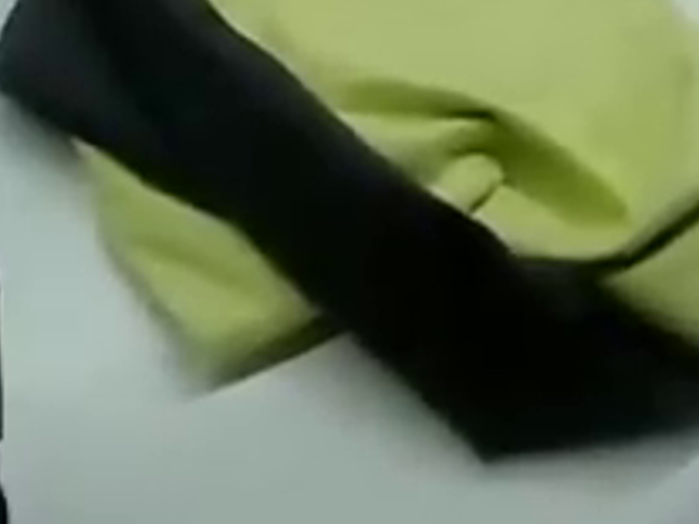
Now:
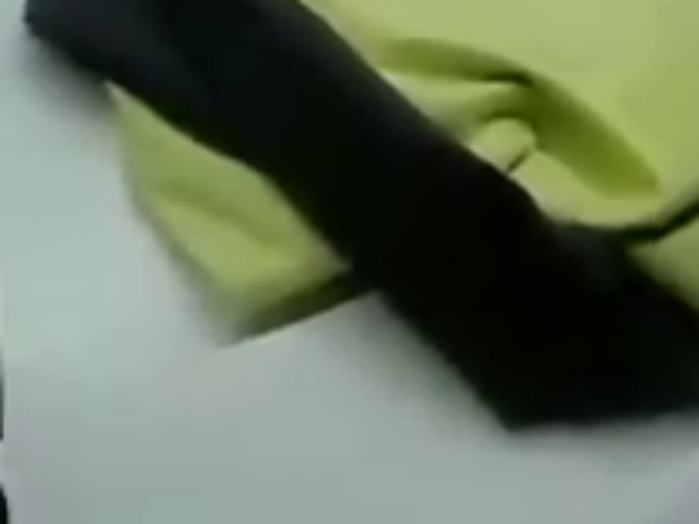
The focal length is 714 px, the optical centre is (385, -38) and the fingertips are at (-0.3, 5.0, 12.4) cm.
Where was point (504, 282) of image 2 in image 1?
[469, 319]
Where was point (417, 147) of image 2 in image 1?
[376, 189]
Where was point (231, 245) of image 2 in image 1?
[205, 295]
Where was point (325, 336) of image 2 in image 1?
[300, 379]
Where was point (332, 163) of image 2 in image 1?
[294, 209]
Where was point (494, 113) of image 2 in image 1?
[461, 150]
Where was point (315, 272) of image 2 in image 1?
[287, 320]
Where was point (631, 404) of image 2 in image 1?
[604, 432]
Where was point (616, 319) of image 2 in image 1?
[583, 351]
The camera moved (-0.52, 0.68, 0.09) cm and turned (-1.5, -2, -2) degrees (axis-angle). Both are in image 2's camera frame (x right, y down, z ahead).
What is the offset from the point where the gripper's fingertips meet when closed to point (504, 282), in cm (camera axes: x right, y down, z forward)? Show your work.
Match in image 1: (469, 319)
Lens distortion: too large to triangulate
Estimated depth ≈ 16.3 cm
Right of the camera ≈ 3.0 cm
Down from the camera ≈ 7.9 cm
Offset = (right, down, depth) − fingertips = (3.0, 7.9, 16.3) − (-0.3, 5.0, 12.4) = (3.3, 2.9, 3.9) cm
Between the fingers? no
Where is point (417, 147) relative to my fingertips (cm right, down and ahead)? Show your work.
Match in image 1: (376, 189)
Lens distortion: too large to triangulate
Estimated depth ≈ 16.9 cm
Right of the camera = (x − centre x) × depth / focal length = (417 − 385) × 16.9 / 714 = 0.8 cm
Down from the camera = (y − centre y) × depth / focal length = (147 − (-38)) × 16.9 / 714 = 4.4 cm
Offset = (right, down, depth) − fingertips = (0.8, 4.4, 16.9) − (-0.3, 5.0, 12.4) = (1.1, -0.6, 4.5) cm
Between the fingers? no
